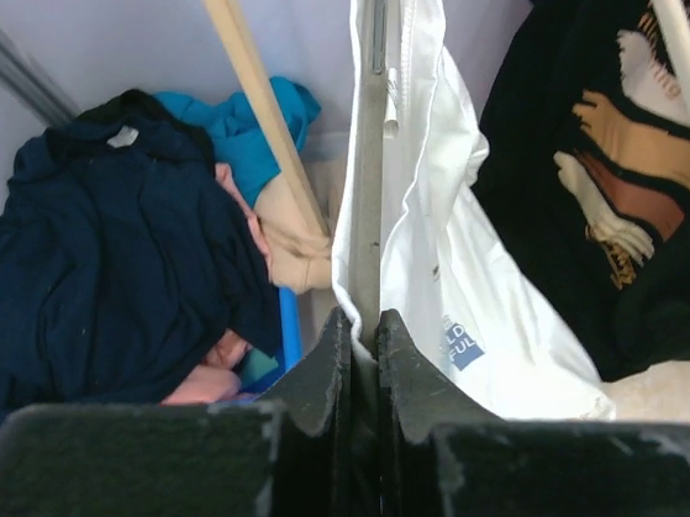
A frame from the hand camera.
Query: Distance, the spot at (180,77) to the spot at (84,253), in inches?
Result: Close to 10.1 in.
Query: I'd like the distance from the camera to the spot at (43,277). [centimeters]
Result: 52.1 cm.
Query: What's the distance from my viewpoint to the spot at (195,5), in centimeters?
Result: That's 54.0 cm.
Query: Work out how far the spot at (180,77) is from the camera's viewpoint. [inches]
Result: 24.9 in.
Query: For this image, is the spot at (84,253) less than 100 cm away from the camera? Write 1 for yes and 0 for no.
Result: 1
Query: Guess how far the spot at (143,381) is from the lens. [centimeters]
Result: Roughly 48.8 cm from the viewpoint.
